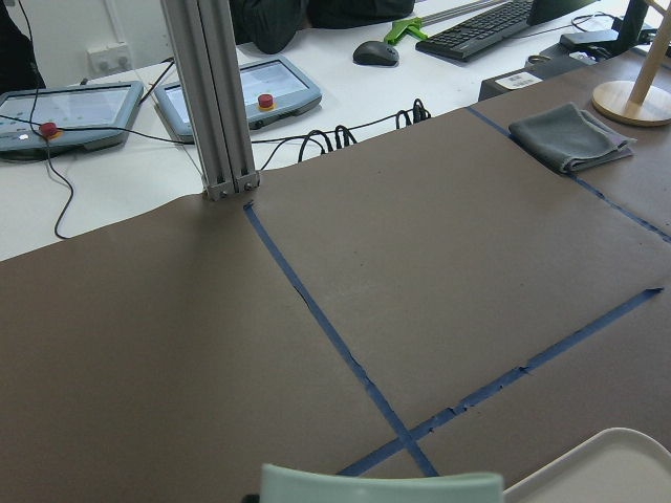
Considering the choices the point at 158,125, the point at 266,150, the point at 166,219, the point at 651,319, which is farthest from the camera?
the point at 158,125

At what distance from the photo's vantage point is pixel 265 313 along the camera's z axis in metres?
0.483

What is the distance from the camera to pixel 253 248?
549mm

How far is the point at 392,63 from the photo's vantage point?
1096 mm

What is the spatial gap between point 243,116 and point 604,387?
45.3 cm

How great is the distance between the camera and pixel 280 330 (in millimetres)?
468

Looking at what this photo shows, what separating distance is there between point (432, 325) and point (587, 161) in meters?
0.346

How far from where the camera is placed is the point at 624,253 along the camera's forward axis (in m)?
0.530

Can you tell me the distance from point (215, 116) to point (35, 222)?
411 millimetres

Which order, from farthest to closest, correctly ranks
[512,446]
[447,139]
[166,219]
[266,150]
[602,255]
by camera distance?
[266,150] → [447,139] → [166,219] → [602,255] → [512,446]

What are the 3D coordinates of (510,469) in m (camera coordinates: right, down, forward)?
(0.132, 0.164, 0.370)

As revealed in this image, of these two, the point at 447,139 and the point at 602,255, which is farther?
the point at 447,139

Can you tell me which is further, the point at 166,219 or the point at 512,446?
the point at 166,219

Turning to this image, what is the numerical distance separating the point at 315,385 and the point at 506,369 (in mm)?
170

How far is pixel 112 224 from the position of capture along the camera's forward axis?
1.916 ft

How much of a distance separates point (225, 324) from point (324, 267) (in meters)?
0.120

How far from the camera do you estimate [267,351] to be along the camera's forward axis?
0.452m

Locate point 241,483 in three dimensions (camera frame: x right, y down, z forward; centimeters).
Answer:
(-7.1, 17.4, 36.9)

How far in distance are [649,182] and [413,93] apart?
51.2 cm

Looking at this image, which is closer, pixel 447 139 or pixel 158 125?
pixel 447 139

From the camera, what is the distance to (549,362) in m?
0.436

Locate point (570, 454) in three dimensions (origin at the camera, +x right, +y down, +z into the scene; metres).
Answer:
(0.175, 0.150, 0.363)

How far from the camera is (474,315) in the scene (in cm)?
47.5
